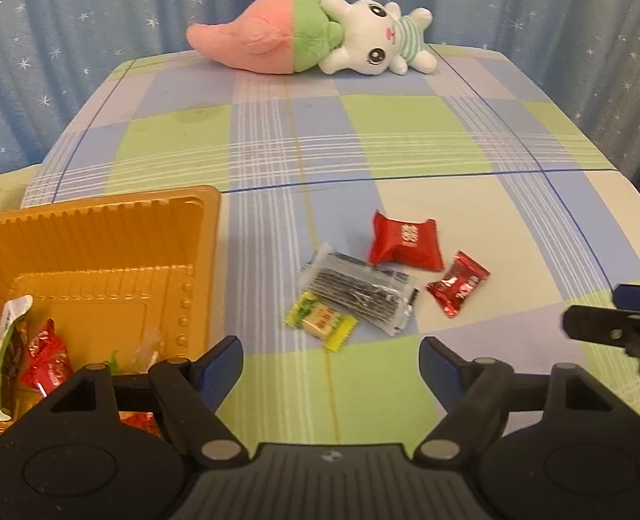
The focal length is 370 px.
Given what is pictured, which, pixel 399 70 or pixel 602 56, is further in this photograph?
pixel 602 56

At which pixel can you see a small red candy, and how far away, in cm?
(457, 284), 28.4 cm

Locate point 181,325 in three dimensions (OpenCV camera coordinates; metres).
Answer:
(-0.108, 0.051, 0.275)

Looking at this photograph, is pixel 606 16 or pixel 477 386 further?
pixel 606 16

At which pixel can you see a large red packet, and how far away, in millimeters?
(405, 241), 296 millimeters

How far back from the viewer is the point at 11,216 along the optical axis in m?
0.260

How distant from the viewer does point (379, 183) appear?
1.224 feet

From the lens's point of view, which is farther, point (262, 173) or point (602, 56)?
point (602, 56)

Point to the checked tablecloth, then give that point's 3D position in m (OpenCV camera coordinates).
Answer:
[391,134], at (0.085, -0.150, 0.424)

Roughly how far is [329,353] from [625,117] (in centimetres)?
131.8

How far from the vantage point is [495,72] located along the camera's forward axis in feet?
1.851

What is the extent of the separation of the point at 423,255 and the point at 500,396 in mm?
231

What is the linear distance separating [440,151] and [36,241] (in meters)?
0.441

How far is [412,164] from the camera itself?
39.2 centimetres

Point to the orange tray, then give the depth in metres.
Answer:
[89,245], 0.284 metres

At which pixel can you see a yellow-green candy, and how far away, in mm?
[322,320], 269 mm

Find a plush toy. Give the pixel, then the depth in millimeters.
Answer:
(310, 36), 448 millimeters

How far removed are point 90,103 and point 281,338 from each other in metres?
0.532

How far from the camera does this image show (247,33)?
431 mm

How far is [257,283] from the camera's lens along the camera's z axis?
0.988ft

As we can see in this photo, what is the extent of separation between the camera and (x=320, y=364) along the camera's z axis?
0.852 feet

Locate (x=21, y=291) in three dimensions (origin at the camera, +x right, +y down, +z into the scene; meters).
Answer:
(-0.299, 0.033, 0.284)

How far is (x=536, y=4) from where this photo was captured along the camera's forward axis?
632 millimetres
